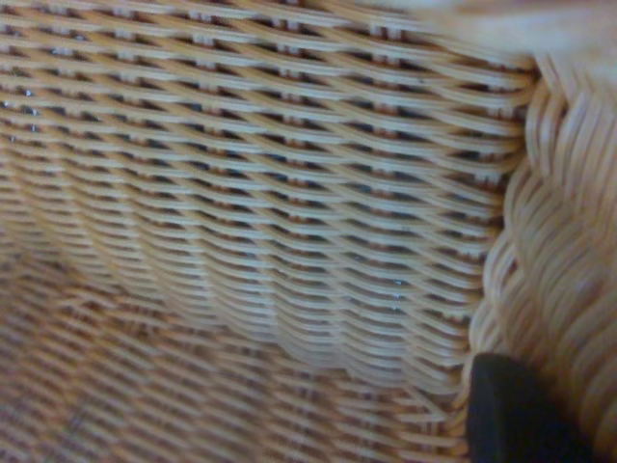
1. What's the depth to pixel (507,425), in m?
Approx. 0.094 m
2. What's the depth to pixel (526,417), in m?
Approx. 0.096 m
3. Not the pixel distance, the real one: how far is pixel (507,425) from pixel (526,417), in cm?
Approx. 0.4 cm
